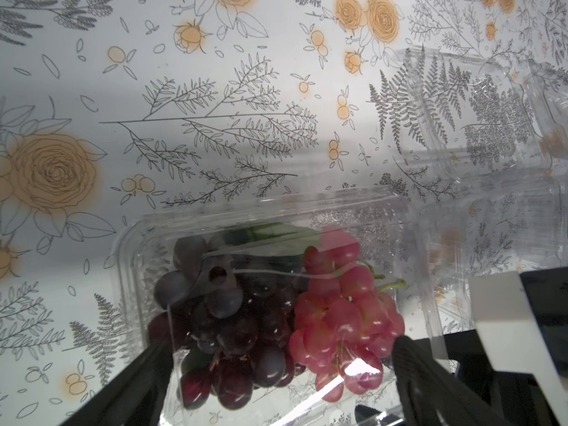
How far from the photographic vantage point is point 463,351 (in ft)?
0.557

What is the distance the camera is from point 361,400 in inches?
9.40

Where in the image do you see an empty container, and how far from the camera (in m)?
(495,111), 0.307 m

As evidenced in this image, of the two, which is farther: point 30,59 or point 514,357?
point 30,59

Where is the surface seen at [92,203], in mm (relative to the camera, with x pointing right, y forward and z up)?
(-119, 146, 6)

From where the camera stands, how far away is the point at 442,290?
282 millimetres

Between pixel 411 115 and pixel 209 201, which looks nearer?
pixel 209 201

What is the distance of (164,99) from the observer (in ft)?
0.521

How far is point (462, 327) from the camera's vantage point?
300 mm

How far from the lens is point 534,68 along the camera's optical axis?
33.8 cm

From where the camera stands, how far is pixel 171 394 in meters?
0.166

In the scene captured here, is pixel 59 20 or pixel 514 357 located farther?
pixel 59 20

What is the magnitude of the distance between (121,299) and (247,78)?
0.558 feet

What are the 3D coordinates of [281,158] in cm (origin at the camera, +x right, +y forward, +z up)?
(-0.2, 19.5, 4.2)

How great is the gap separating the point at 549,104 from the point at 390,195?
0.333m

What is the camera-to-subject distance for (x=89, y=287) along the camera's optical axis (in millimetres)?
147

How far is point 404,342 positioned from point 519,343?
57 millimetres

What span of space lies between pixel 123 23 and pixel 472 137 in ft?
1.175
